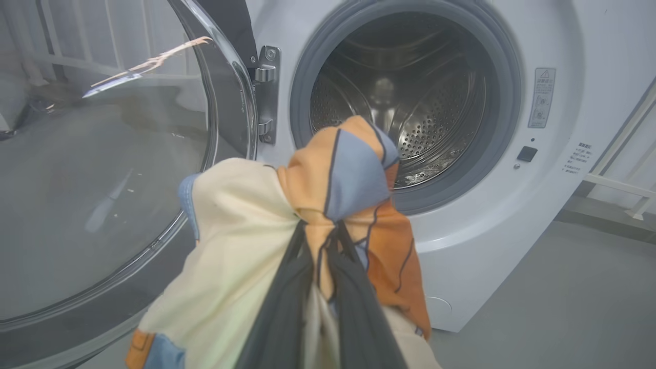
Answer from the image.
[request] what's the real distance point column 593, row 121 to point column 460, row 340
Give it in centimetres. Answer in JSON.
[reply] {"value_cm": 51.7}
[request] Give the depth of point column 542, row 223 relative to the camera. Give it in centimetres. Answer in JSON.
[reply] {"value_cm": 39.5}
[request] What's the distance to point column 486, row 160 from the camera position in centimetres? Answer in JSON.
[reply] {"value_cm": 37.3}
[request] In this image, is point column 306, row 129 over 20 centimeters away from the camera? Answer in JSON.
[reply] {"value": true}
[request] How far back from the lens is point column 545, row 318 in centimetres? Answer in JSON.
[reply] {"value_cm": 66.3}
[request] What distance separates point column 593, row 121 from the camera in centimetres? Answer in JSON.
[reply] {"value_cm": 31.2}
